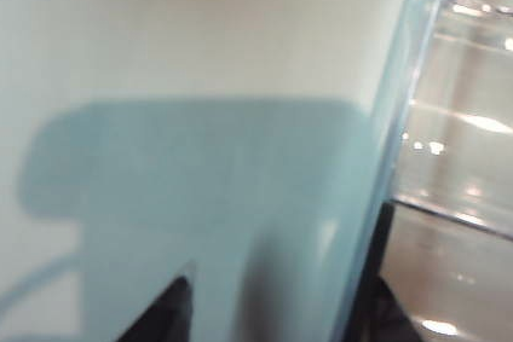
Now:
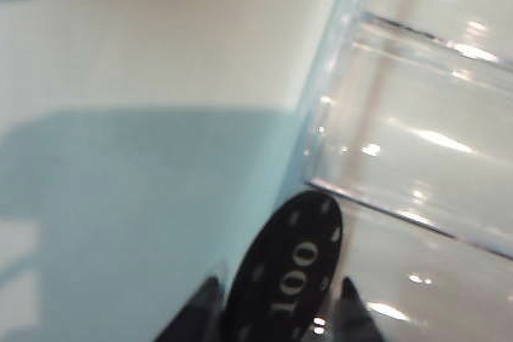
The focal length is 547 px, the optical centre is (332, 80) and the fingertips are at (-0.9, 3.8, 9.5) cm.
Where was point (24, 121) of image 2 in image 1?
[59, 114]
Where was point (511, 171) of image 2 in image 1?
out of view
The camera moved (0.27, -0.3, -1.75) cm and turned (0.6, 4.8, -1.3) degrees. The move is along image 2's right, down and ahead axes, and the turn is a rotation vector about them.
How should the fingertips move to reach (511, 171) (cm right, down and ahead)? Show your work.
Same point in image 1: out of view, so can't triangulate
Depth ≈ 13.9 cm
Right of the camera = (x − centre x) × depth / focal length = (511 − 332) × 13.9 / 547 = 4.5 cm
Down from the camera = (y − centre y) × depth / focal length = (171 − 80) × 13.9 / 547 = 2.3 cm
From the fingertips = (right, down, depth) − fingertips = (4.5, 2.3, 13.9) − (-0.9, 3.8, 9.5) = (5.4, -1.5, 4.4) cm
Between the fingers? no
